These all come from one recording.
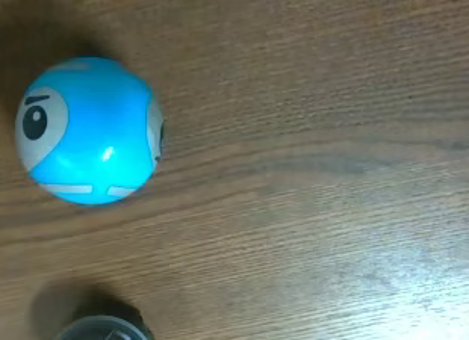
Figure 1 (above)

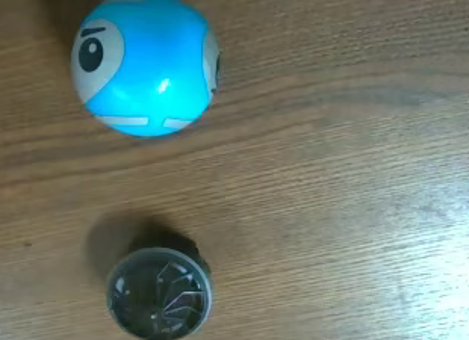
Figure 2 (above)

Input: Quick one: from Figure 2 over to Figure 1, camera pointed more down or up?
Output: up
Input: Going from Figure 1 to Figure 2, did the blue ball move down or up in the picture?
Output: up
